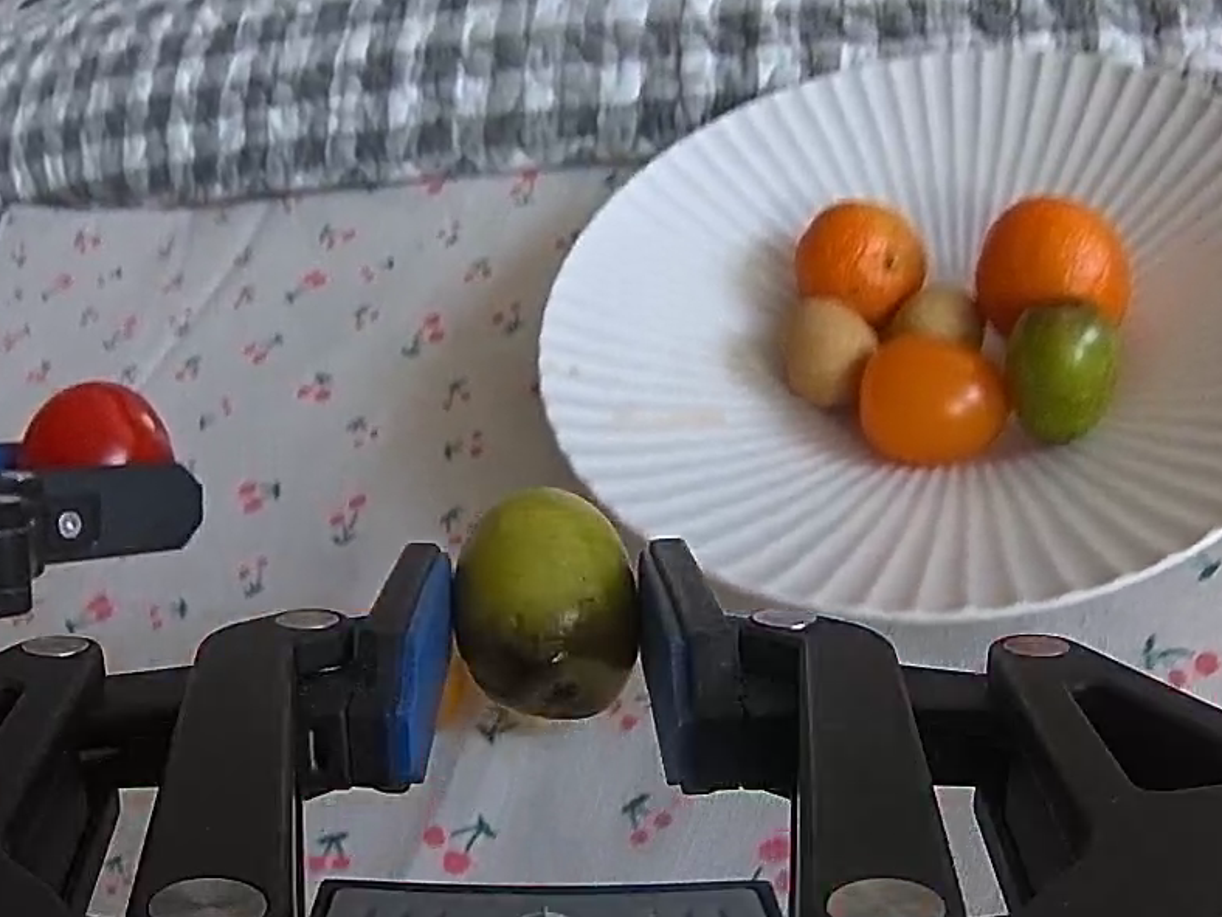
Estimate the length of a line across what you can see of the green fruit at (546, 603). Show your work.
True size ≈ 2.8 cm
Edges: (546, 487), (546, 719)
Apparent size = 719 − 487 = 232 px
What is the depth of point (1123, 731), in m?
0.076
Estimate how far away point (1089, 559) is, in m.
0.212
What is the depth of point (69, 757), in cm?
7.7
